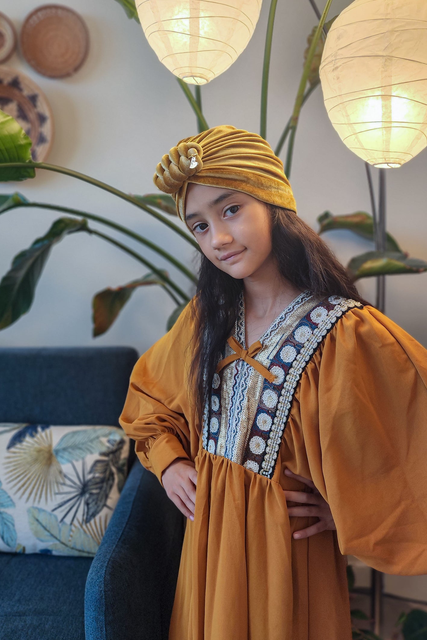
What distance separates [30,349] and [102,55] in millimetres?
1022

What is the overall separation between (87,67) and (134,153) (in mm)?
325

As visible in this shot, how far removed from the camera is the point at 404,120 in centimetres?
74

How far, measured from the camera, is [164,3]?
29.6 inches

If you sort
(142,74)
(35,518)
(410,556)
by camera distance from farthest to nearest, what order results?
(142,74) > (35,518) > (410,556)

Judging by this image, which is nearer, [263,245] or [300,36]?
[263,245]

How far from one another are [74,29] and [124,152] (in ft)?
1.36

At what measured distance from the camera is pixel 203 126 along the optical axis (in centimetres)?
124

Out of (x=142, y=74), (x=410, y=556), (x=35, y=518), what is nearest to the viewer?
(x=410, y=556)

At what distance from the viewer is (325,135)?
1531mm

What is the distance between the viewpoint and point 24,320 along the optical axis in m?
1.71

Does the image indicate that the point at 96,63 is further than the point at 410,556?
Yes

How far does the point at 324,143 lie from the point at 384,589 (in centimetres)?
156

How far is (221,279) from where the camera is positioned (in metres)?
0.91

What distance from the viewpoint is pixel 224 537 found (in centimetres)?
78

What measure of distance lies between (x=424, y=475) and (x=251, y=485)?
0.27 meters

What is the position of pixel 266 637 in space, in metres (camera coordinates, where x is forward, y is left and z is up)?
(0.75, -0.09, -0.52)

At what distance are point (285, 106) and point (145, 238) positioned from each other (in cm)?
65

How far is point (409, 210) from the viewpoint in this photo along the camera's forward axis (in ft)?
4.95

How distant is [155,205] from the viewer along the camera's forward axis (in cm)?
135

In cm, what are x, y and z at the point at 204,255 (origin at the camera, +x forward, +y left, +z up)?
(88, 2, 12)

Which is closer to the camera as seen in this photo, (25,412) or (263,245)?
(263,245)

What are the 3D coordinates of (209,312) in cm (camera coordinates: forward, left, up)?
(91, 1, 1)
